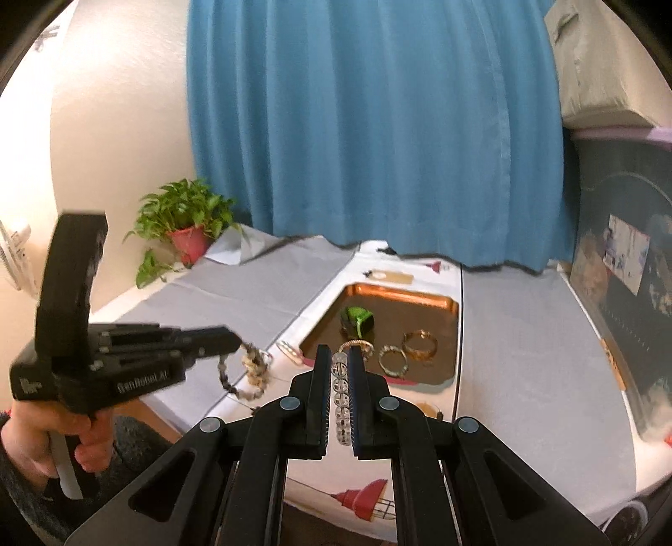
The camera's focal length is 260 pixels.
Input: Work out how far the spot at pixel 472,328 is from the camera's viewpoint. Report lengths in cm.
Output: About 44.0 cm
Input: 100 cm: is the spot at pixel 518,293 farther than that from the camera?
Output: No
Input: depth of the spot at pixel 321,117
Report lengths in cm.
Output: About 65.6 cm
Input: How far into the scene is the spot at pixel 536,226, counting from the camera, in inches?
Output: About 20.4 in
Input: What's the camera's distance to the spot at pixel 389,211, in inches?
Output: About 28.7 in
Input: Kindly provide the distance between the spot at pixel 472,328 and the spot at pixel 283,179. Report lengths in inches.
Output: About 27.1 in
